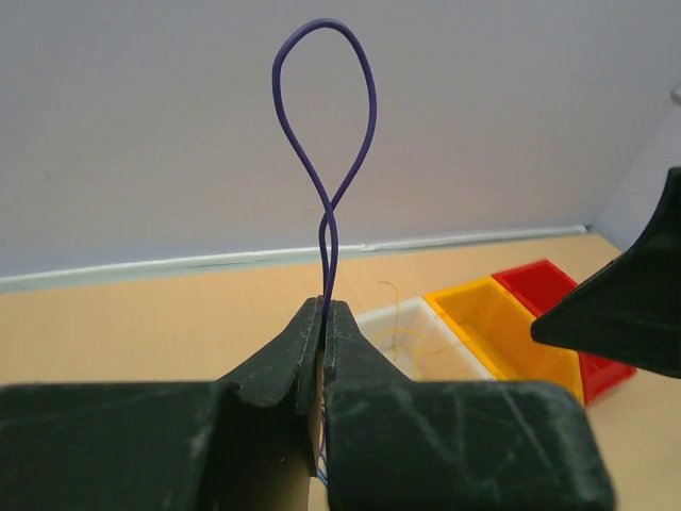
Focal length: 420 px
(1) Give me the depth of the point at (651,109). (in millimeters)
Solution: It's about 723 millimeters away.
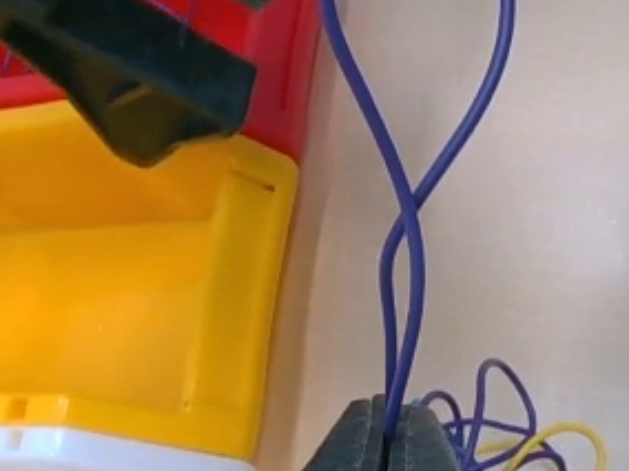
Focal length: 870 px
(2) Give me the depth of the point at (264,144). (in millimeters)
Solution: It's about 345 millimeters away.
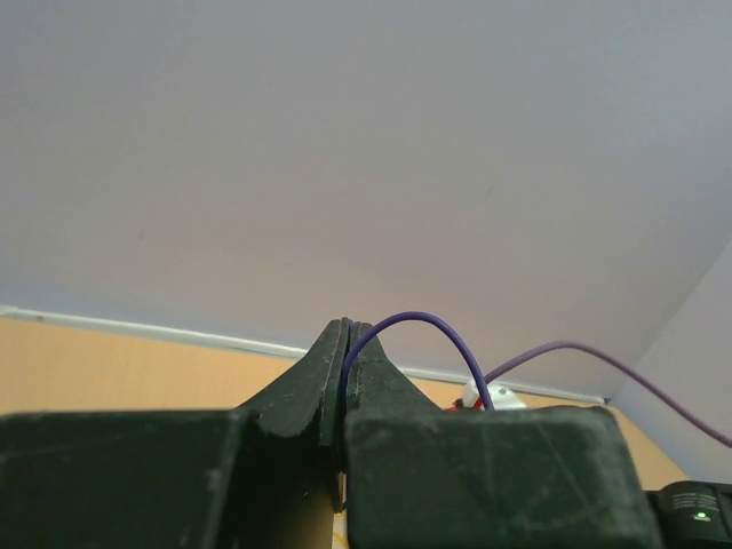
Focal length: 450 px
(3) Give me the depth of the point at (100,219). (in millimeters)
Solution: It's about 530 millimeters away.
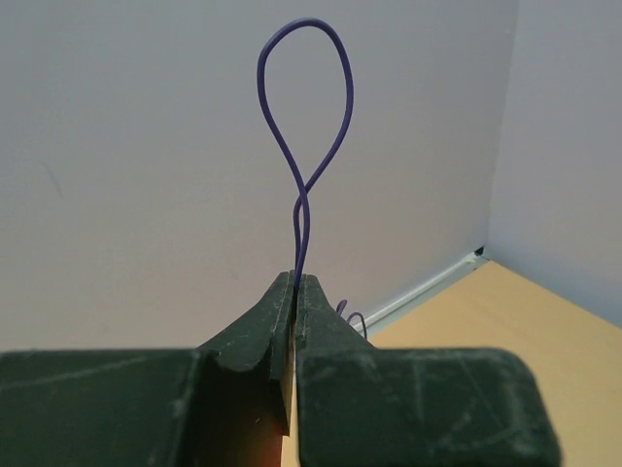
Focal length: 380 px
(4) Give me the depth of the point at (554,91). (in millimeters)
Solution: It's about 454 millimeters away.
